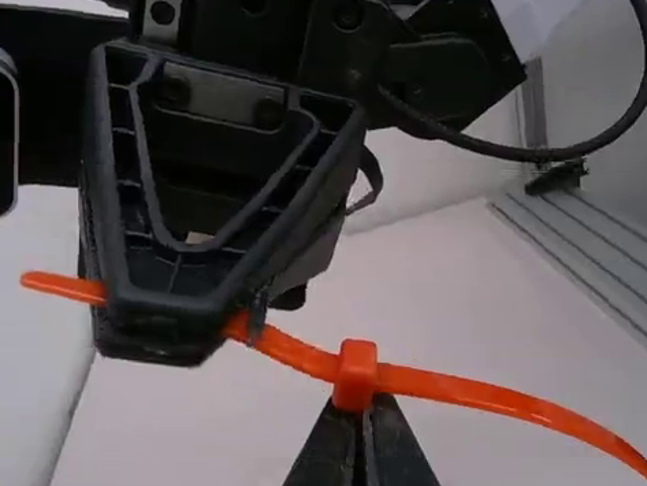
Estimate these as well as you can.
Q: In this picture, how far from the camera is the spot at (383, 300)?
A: 0.760 m.
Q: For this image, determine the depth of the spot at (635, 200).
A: 0.940 m.
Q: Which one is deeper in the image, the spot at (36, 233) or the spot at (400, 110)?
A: The spot at (36, 233).
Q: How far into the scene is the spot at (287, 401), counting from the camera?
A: 0.633 m.
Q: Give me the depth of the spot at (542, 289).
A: 0.685 m.
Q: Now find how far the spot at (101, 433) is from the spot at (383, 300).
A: 0.394 m.
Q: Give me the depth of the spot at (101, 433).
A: 0.672 m.
